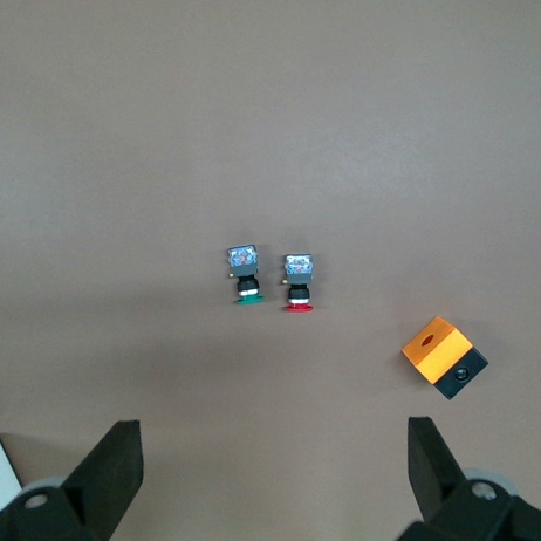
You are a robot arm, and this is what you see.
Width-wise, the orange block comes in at 71 mm.
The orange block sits 570 mm from the camera.
